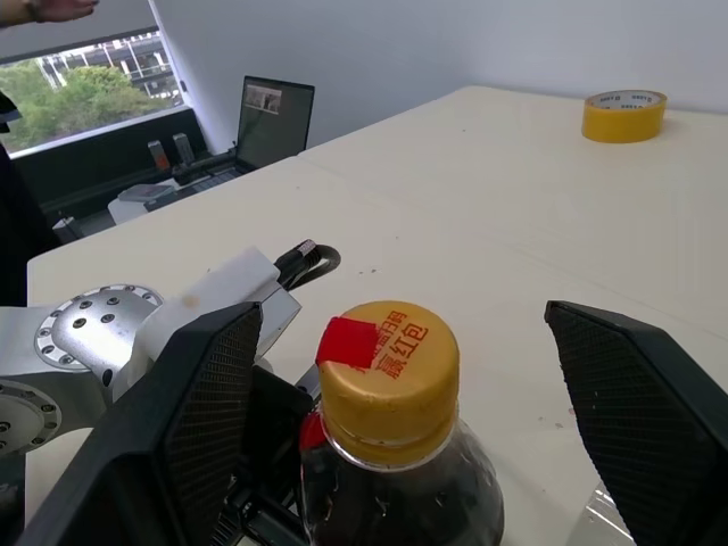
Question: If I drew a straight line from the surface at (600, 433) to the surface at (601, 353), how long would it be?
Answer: My estimate is 1.5 centimeters.

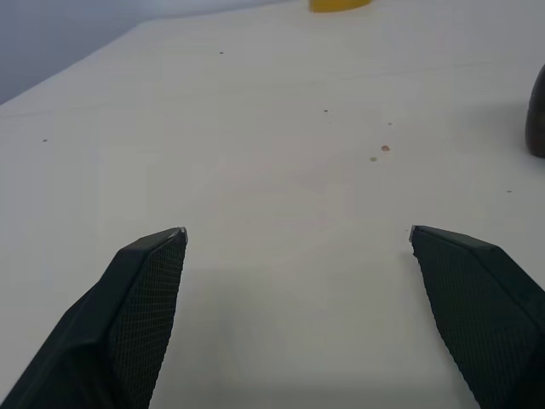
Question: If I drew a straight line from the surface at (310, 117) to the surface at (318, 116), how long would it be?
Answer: My estimate is 0.6 centimeters.

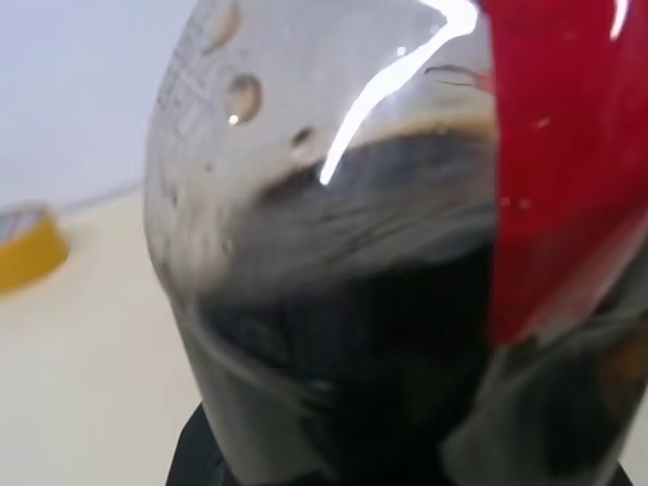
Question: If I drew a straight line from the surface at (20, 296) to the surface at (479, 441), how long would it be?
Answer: My estimate is 40.0 centimeters.

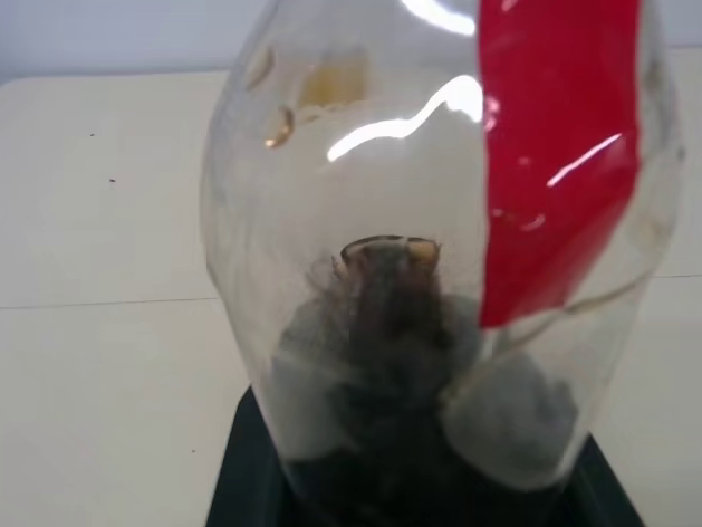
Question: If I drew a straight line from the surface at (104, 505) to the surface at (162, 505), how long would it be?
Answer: My estimate is 1.7 centimeters.

